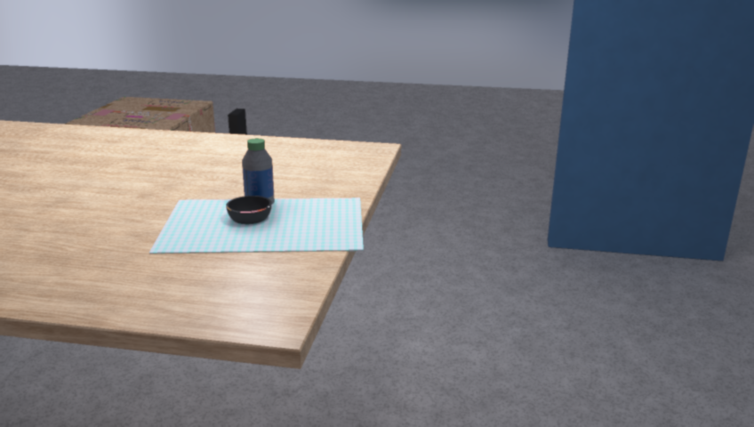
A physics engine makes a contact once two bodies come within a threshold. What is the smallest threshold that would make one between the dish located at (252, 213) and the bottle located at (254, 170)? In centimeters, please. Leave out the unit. 0.7
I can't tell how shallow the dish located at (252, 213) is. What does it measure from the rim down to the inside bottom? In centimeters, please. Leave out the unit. 2.2
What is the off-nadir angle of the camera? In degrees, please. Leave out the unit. 67
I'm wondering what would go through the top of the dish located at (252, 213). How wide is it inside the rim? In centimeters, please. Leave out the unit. 6.8
